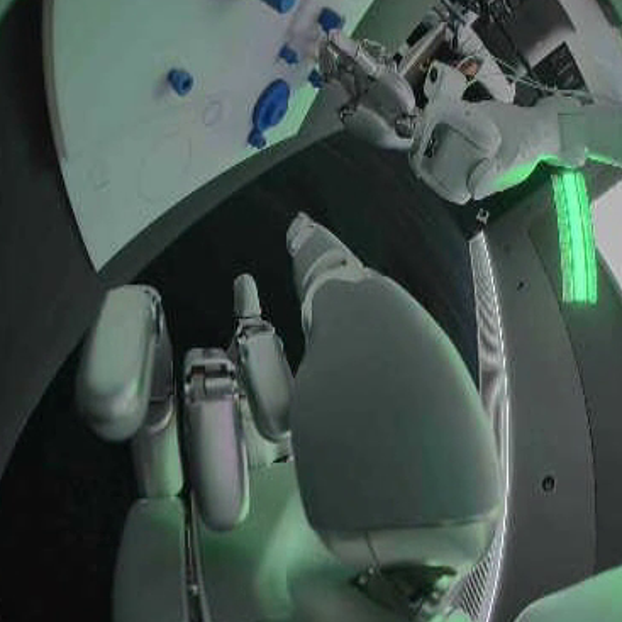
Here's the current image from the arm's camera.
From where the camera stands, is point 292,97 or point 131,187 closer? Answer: In the comparison between point 292,97 and point 131,187, the closer to the camera is point 131,187.
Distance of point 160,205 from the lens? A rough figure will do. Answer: Point 160,205 appears at a camera distance of 203 millimeters.
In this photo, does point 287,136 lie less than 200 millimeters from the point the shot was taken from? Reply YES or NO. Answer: NO
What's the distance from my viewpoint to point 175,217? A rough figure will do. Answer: The photo places point 175,217 at a depth of 265 millimeters.
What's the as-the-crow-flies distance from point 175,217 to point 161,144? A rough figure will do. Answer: A straight line from point 175,217 to point 161,144 would be 129 millimeters long.
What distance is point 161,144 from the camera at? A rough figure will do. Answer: The photo places point 161,144 at a depth of 150 millimeters.
